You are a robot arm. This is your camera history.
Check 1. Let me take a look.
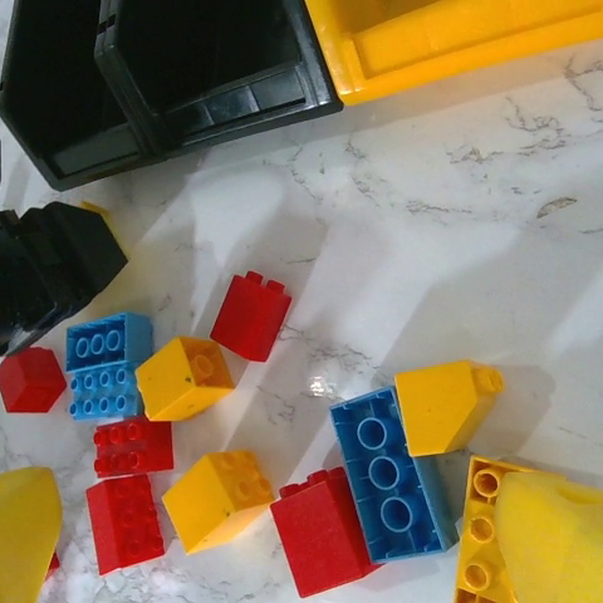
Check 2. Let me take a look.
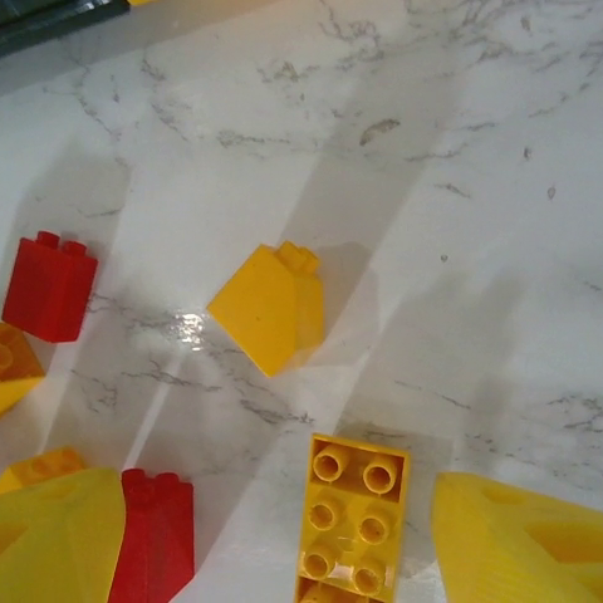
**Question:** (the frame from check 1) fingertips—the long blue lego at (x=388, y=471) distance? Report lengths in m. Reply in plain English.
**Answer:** Straight-line range from the fingertips to the long blue lego at (x=388, y=471): 0.124 m.

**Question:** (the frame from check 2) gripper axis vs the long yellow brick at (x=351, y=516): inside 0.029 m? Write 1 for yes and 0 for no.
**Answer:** 0

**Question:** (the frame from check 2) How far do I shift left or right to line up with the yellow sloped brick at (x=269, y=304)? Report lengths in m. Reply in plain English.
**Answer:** Measured sideways from the fingers, the position of the yellow sloped brick at (x=269, y=304) is 0.003 m left.

